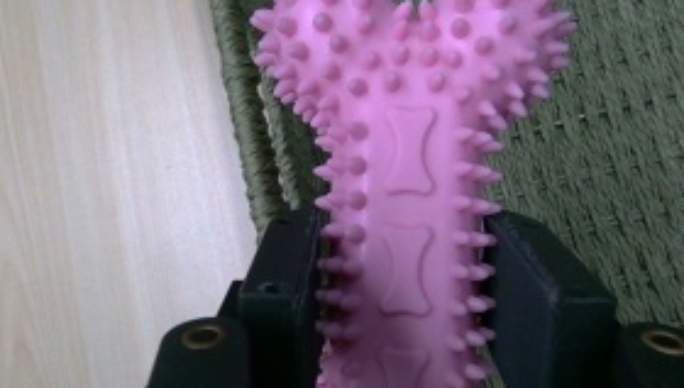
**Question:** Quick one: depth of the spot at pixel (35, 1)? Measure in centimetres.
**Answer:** 31.7 cm

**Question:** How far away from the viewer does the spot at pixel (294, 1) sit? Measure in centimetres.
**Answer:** 8.4 cm

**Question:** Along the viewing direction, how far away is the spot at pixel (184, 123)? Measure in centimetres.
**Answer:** 28.7 cm

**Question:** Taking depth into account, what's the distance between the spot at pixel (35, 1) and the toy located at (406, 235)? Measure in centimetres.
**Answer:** 32.8 cm

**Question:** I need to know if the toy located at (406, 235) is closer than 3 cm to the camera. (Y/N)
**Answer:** N

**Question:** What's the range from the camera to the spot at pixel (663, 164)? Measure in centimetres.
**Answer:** 24.1 cm

